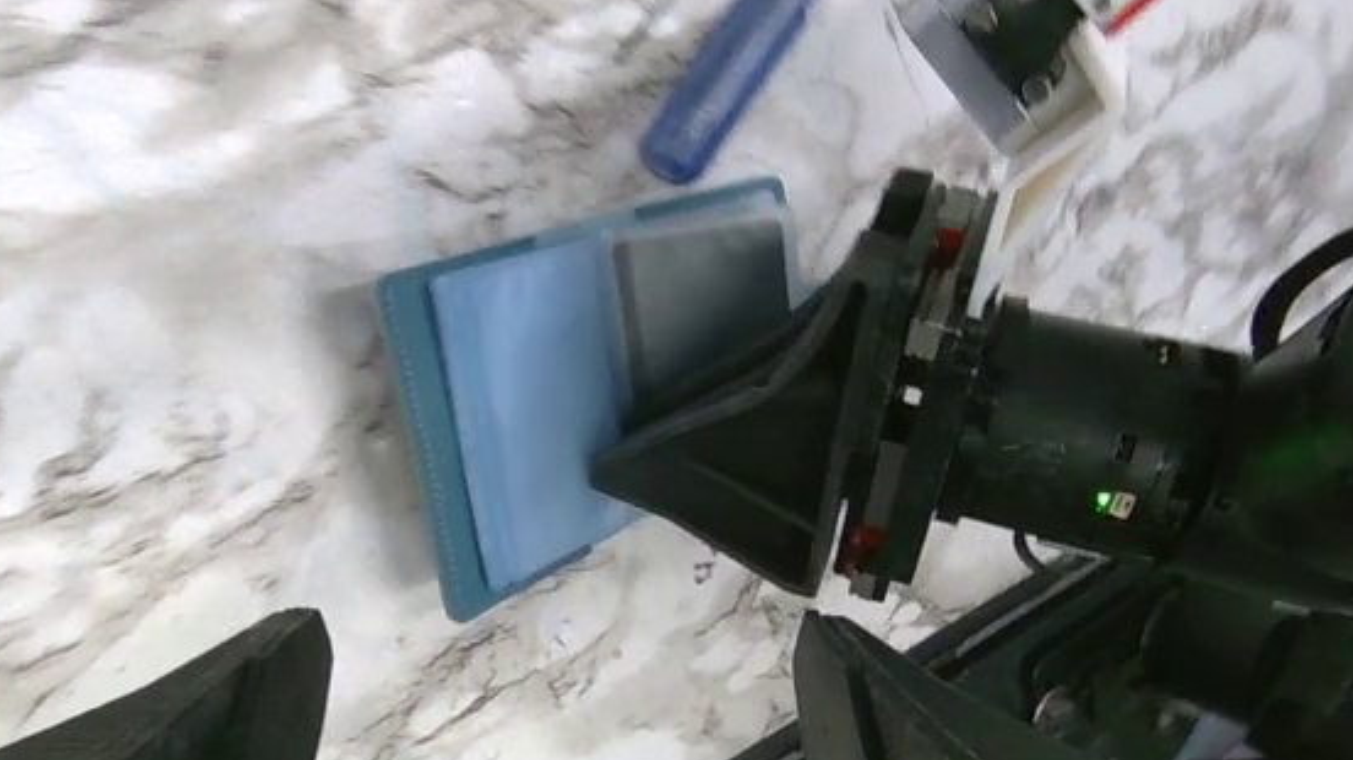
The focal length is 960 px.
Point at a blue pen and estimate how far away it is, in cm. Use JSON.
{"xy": [739, 55], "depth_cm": 29.4}
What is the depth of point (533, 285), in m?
0.27
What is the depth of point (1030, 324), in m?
0.23
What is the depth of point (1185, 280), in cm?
45.6
